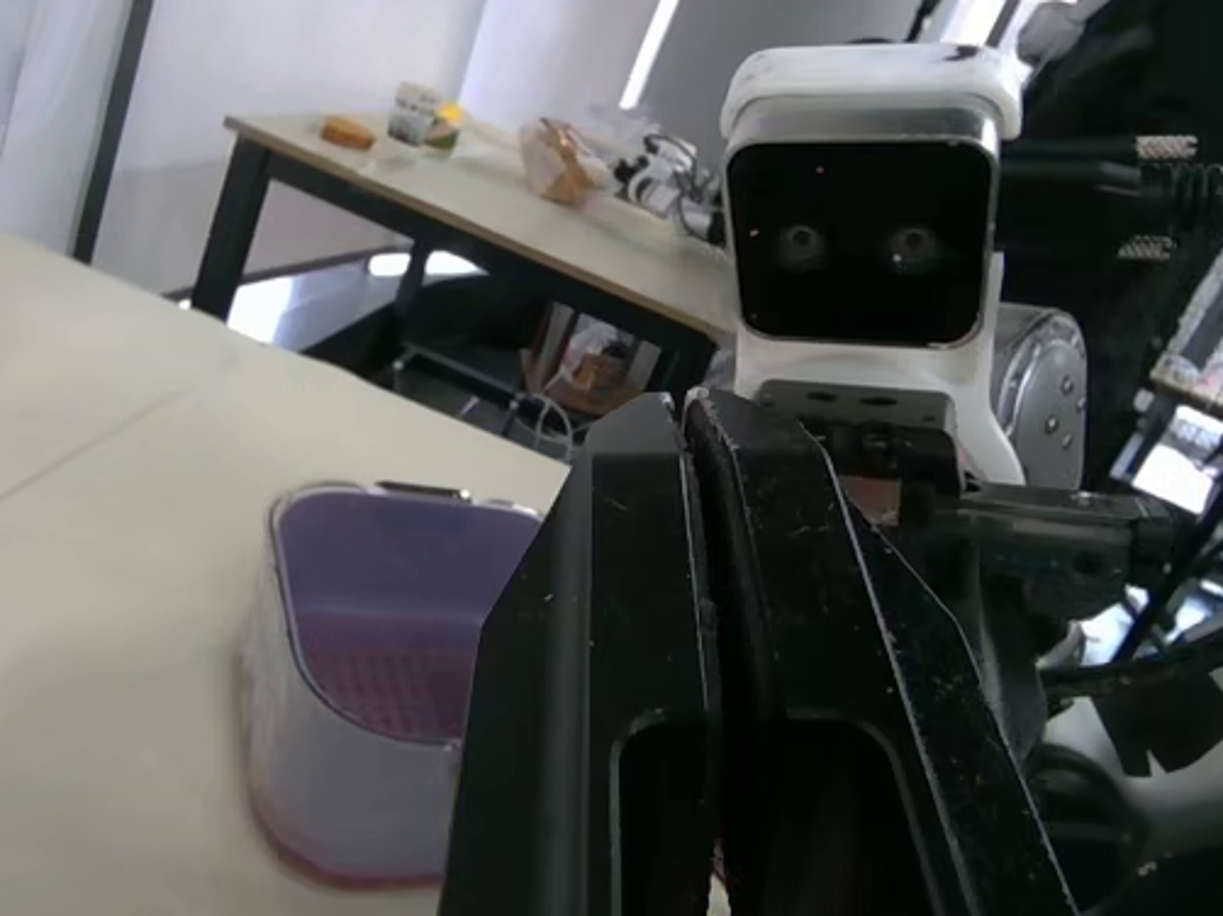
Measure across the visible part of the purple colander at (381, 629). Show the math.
Actual size ~ 16.1 cm
Endpoints: (329, 881), (411, 485)
Size in pixels = sqrt((411 - 329)**2 + (881 - 485)**2) = 404 px
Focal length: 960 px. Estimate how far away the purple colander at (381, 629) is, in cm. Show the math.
Distance from the camera = focal length * actual size / size in pixels = 960 * 16.1 / 404 = 38.3 cm
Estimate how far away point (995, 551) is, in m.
0.15
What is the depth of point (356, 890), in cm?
30.9
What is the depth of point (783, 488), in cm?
7.1
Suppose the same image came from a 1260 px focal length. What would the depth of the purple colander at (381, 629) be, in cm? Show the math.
Distance from the camera = focal length * actual size / size in pixels = 1260 * 16.1 / 404 = 50.2 cm
